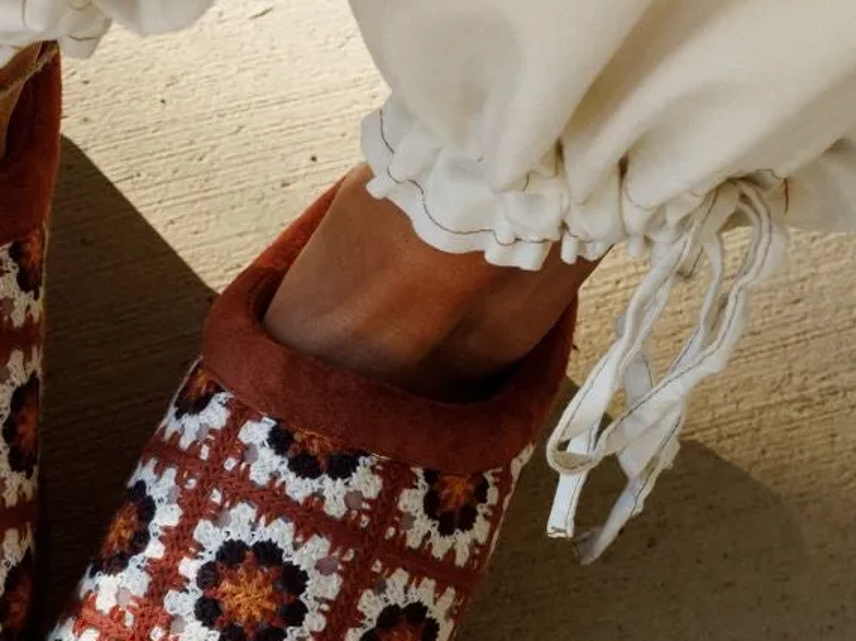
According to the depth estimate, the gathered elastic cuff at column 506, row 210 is 78 cm from the camera.
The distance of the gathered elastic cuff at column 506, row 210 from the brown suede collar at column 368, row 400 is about 16 cm.
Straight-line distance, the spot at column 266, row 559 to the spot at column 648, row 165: 23 cm.
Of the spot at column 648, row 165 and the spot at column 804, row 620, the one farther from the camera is the spot at column 804, row 620.
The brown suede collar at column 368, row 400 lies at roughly 93 cm from the camera.
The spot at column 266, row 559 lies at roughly 95 cm from the camera.
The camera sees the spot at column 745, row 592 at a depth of 107 cm.
